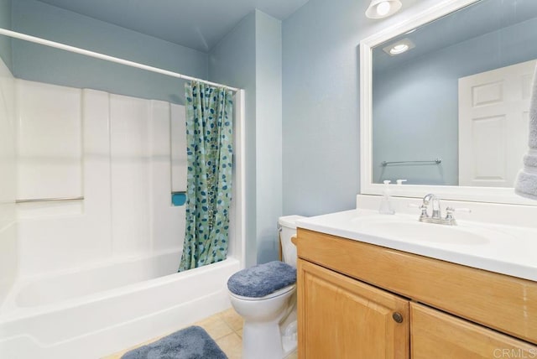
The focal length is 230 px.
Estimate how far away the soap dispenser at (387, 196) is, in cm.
123.2
